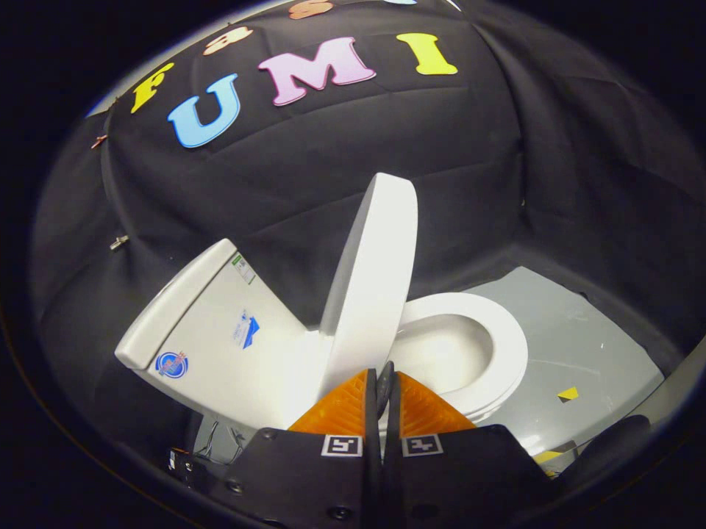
What is the distance between the camera and the point at x=194, y=174? Use a full sentence. Answer: The distance from the camera to the point at x=194, y=174 is 27.4 inches.
Which lies at the greater depth: the point at x=474, y=231 or the boxy white cistern near x=215, y=330? Use a full sentence. Answer: Between the point at x=474, y=231 and the boxy white cistern near x=215, y=330, the object deeper in the scene is the point at x=474, y=231.
From the viewpoint of this shot, is the point at x=196, y=294 under 6.2 inches away? Answer: No
Give me the range from the camera to the point at x=480, y=163. Use a full sentence. Answer: In this image, the depth of the point at x=480, y=163 is roughly 29.7 inches.
Please report the distance between the lens and the point at x=321, y=204. Use a full sentence. Answer: Along the camera's viewing axis, the point at x=321, y=204 is 32.5 inches out.
Please tell me the depth of the point at x=443, y=162 as seen from the camera. Use a full sentence. Answer: The distance between the lens and the point at x=443, y=162 is 29.6 inches.
Is distance camera to the point at x=490, y=154 smaller than 70 inches? Answer: Yes
